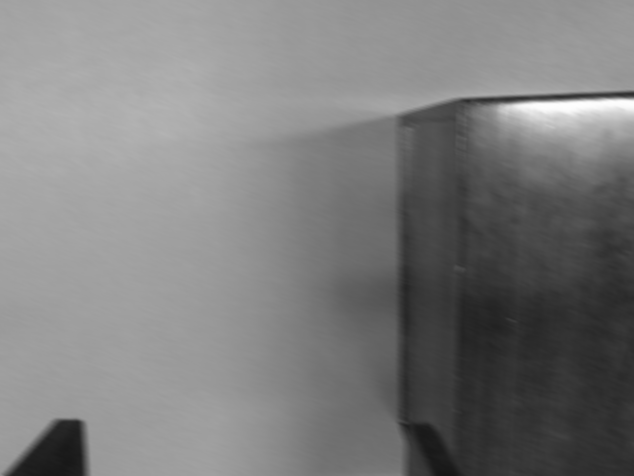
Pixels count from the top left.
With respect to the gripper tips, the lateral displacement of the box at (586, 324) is 22 cm to the right.
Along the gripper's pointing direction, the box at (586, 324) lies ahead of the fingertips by 21 cm.
